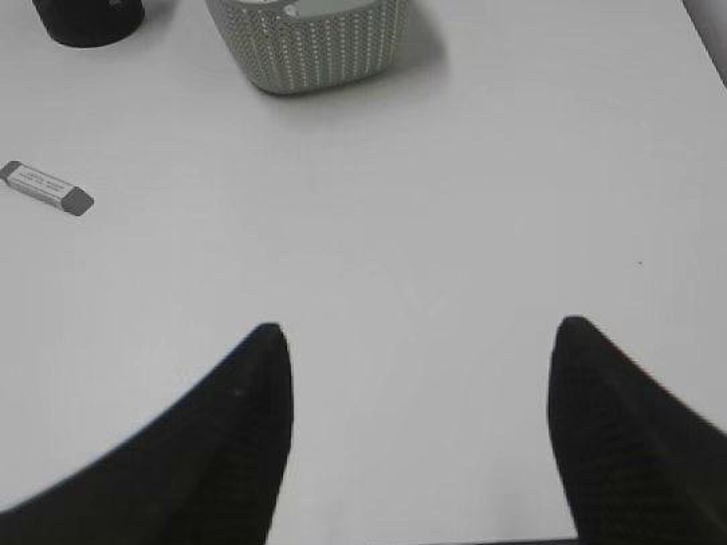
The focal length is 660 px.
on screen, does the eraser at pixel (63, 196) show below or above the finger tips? Above.
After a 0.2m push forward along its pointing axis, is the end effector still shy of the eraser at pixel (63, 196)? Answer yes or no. Yes.
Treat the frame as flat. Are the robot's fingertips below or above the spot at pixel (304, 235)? Below.
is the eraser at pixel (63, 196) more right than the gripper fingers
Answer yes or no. No.
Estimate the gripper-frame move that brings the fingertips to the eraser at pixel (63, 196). 0.223m to the left, 0.079m down and 0.297m forward.
